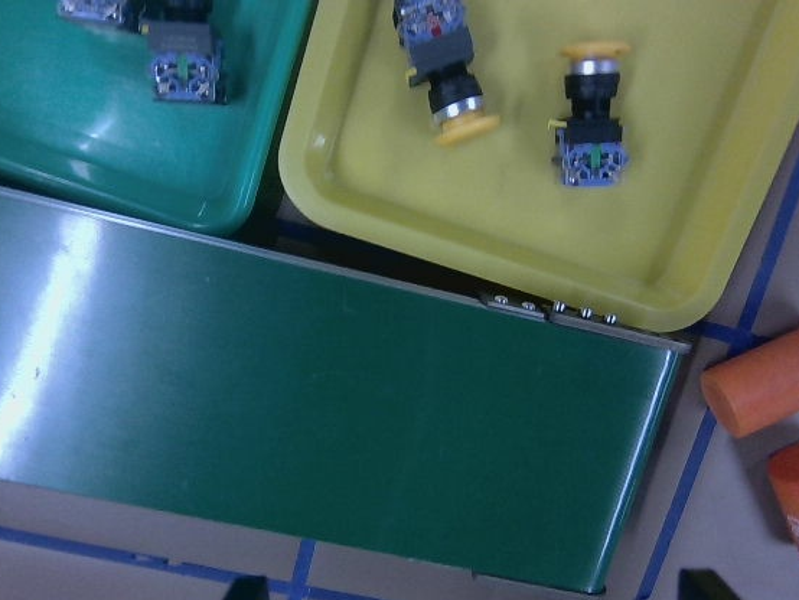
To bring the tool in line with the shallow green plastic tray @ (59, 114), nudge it left.
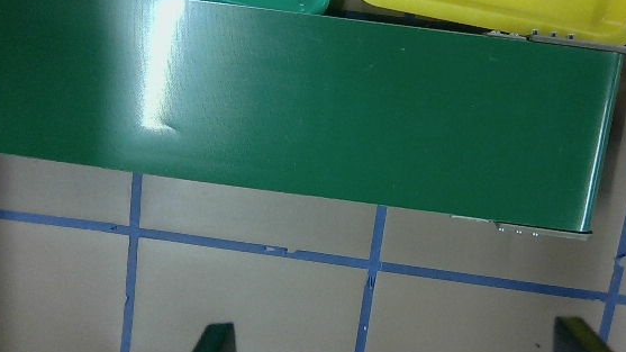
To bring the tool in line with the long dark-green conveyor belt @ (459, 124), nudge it right.
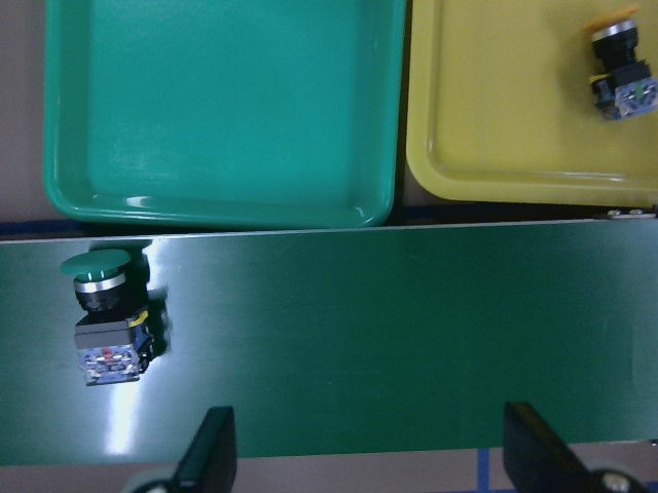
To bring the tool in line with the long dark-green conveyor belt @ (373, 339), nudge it right.
